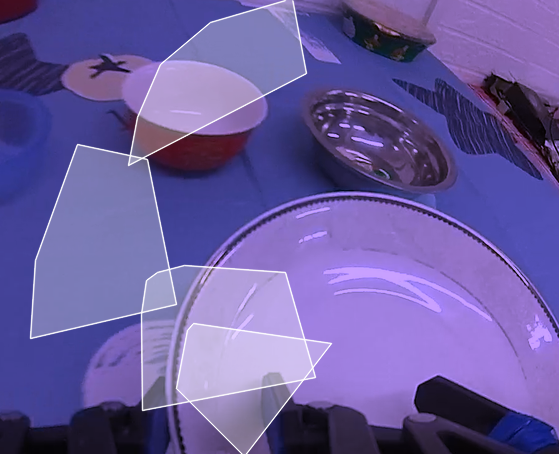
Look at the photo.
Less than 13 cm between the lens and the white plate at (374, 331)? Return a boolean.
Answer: false
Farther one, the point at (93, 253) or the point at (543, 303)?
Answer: the point at (93, 253)
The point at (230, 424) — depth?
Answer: 13.8 cm
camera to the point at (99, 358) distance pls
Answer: 23.0 cm
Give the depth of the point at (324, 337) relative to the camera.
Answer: 17.2 cm
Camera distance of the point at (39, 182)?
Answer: 30.3 cm
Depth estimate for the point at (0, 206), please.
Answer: 27.8 cm
